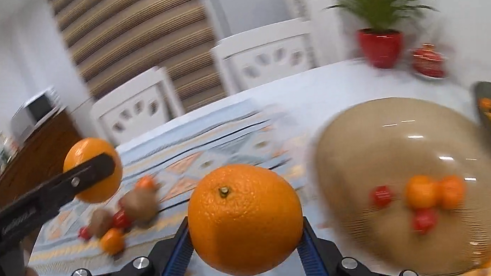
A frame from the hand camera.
Which way along the image's horizontal axis does the orange at pixel (244, 215) need to go to meet the tan bowl at pixel (386, 142)? Reply with left or right.
Answer:
right
The orange at pixel (244, 215) remains still. In the picture, must the tan bowl at pixel (386, 142) travel down or up to get to it?
Answer:
down
Is the orange at pixel (244, 215) too broad to fit between fingers with a 30mm opening?
Answer:
yes
Suppose the orange at pixel (244, 215) doesn't move. Would the tan bowl at pixel (386, 142) have to travel farther from the camera or closer to the camera to reach it?
Answer:
closer
